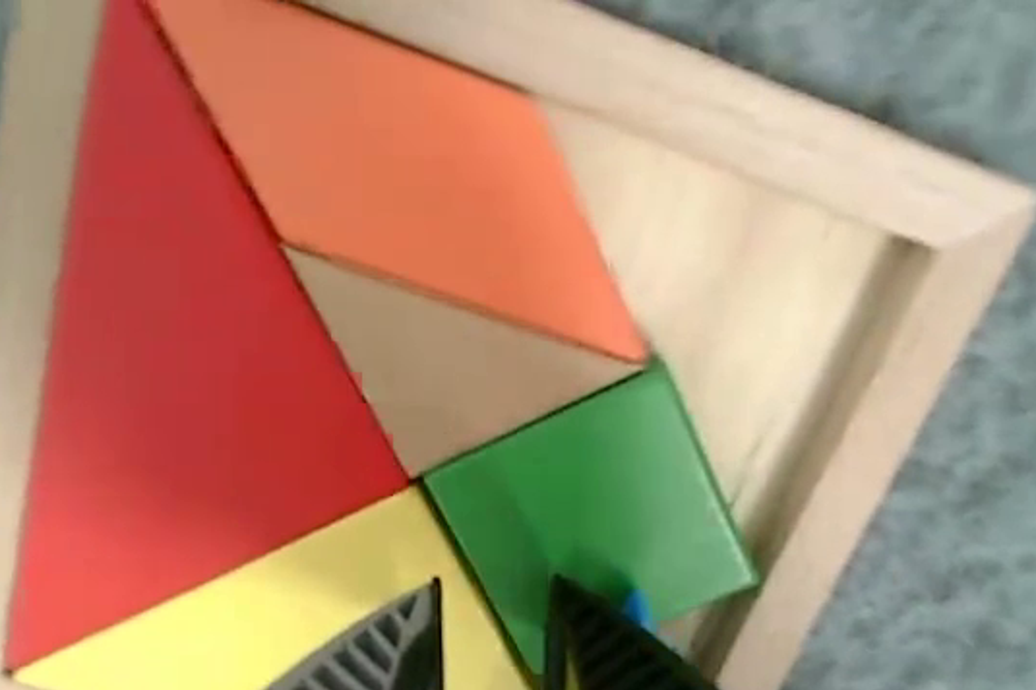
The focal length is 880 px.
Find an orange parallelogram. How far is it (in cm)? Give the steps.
Pixel: (396, 157)
Edge pixels: (365, 269), (441, 62)
Apparent span = sqrt((441 - 365)**2 + (269 - 62)**2) = 221 px
Real span ~ 2.2 cm
Distance = focal length * real span / apparent span = 880 * 2.2 / 221 = 8.8 cm
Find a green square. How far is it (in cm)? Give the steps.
Pixel: (597, 504)
Edge pixels: (480, 583), (710, 471)
Apparent span = sqrt((710 - 480)**2 + (583 - 471)**2) = 256 px
Real span ~ 3.2 cm
Distance = focal length * real span / apparent span = 880 * 3.2 / 256 = 11.0 cm
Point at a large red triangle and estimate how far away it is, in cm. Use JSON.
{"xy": [163, 388], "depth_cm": 10.1}
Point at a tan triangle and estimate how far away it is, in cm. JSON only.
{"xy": [434, 371], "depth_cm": 10.1}
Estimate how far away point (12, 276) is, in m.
0.095
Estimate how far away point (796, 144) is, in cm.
8.9
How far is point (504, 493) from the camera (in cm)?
10.7
